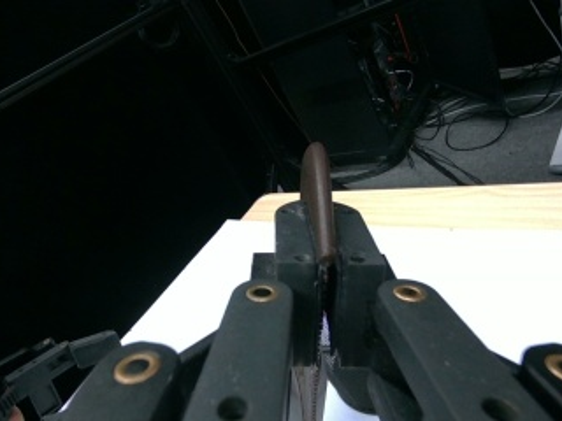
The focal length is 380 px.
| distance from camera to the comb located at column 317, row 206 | 4 in |
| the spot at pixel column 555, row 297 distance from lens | 12 in |
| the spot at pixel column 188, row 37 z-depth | 54 in |
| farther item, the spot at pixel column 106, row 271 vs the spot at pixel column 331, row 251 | The spot at pixel column 106, row 271 |
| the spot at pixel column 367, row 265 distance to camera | 3 in |
